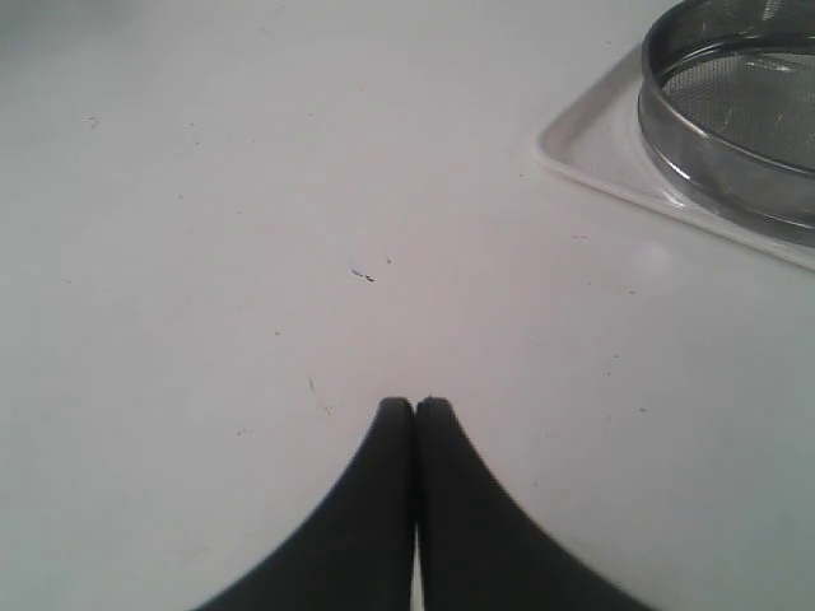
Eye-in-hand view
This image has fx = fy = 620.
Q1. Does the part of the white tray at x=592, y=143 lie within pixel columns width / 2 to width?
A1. Yes

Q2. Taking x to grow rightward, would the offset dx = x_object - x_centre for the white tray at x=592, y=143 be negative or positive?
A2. Positive

